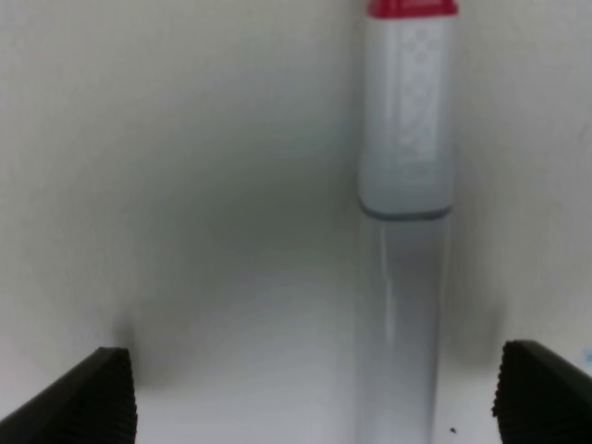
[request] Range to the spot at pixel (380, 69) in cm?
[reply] Maybe 9.1 cm.
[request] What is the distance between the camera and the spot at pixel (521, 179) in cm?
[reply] The depth is 10.7 cm.
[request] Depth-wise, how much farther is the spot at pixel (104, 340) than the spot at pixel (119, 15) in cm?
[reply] The spot at pixel (104, 340) is 2.6 cm farther back.
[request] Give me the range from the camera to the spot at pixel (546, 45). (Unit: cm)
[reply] Somewhere near 9.5 cm.
